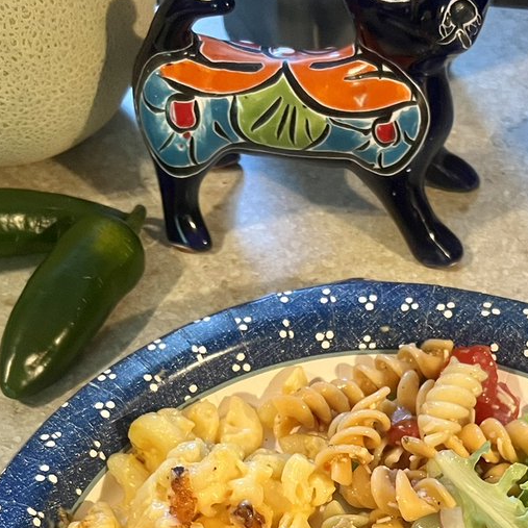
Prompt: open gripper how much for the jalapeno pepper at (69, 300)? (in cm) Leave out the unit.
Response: 2.9

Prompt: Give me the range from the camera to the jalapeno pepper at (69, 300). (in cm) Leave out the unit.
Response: 55.5

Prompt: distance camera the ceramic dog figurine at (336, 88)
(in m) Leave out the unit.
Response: 0.554

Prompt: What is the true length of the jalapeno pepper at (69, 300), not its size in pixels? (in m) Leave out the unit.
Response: 0.076

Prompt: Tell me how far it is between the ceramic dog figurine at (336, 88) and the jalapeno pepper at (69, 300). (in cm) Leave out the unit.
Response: 11.3

